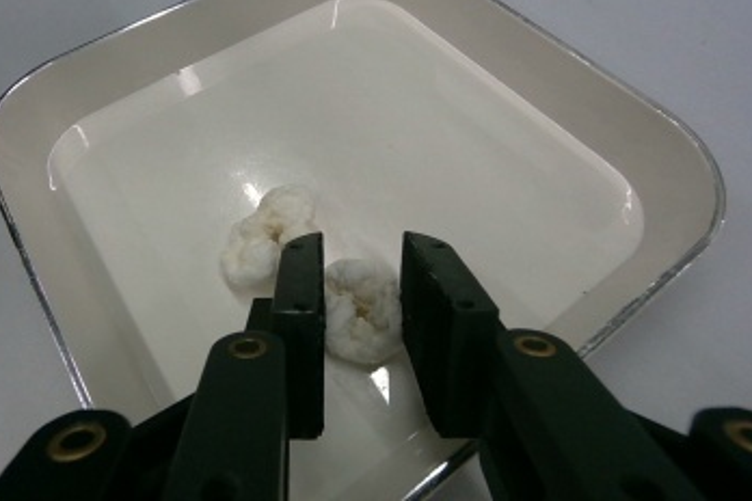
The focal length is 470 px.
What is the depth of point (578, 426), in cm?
5.1
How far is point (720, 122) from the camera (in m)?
0.14
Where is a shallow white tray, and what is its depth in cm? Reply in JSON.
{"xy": [385, 96], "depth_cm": 15.0}
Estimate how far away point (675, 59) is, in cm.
15.6
